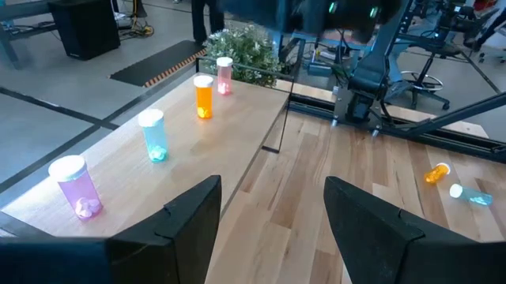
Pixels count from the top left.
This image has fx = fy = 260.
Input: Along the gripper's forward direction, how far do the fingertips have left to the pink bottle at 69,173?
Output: Roughly 9.2 centimeters.
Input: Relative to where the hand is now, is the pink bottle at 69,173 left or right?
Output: Left, as far as I can tell.
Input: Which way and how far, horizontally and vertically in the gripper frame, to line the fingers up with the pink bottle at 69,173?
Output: It's 16.4 centimeters to the left and 4.0 centimeters down.
